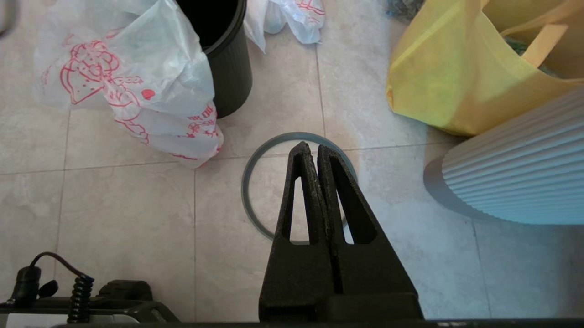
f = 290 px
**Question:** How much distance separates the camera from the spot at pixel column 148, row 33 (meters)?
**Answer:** around 0.390 meters

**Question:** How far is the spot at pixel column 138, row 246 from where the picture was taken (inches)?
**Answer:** around 25.1 inches

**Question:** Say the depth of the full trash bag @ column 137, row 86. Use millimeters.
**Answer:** around 382 millimeters

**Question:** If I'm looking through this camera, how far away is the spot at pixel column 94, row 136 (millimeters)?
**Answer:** around 686 millimeters

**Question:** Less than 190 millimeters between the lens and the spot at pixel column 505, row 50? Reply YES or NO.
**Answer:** NO

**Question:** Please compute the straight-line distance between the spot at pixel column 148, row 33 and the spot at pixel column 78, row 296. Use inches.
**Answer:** around 14.0 inches

